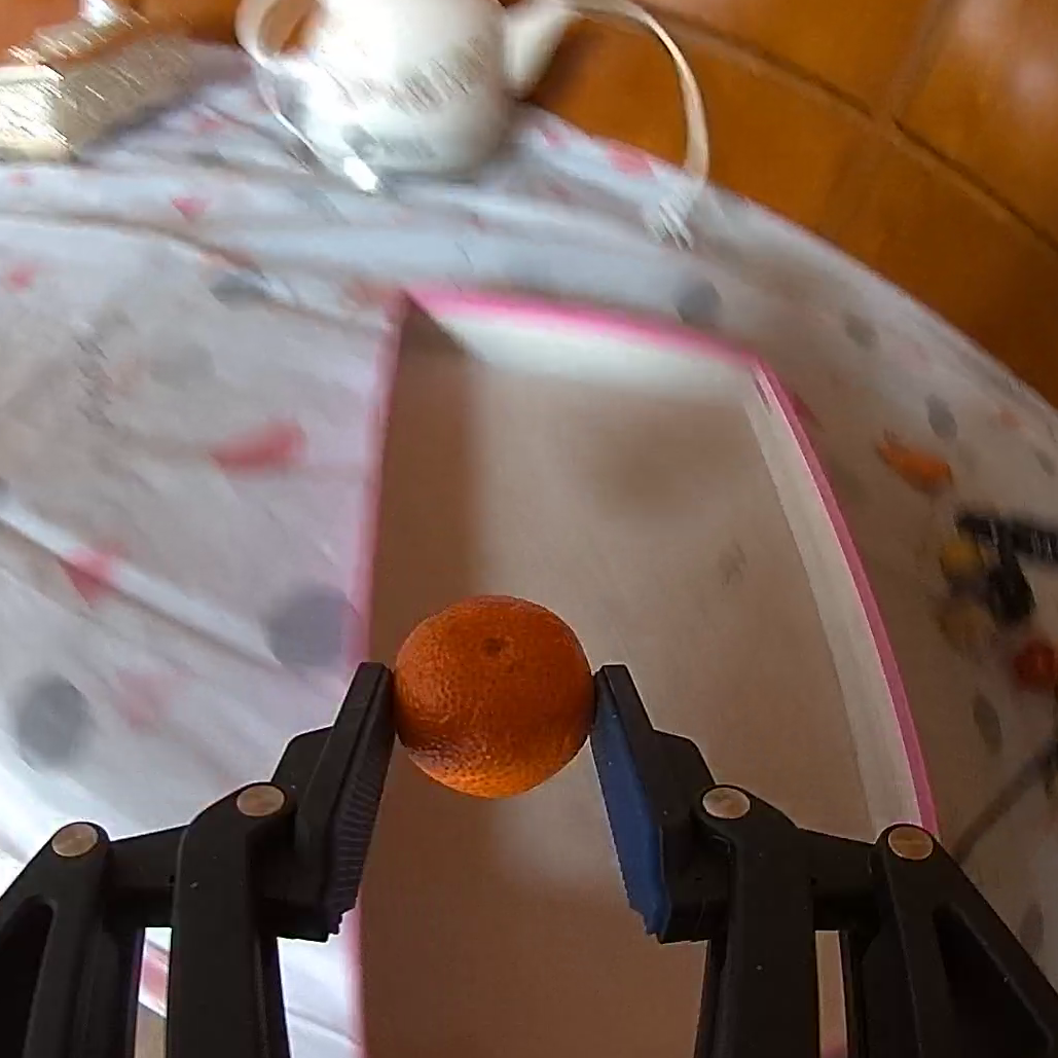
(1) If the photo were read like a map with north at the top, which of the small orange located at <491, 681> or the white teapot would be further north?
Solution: the white teapot
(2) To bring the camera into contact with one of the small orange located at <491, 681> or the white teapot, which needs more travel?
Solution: the white teapot
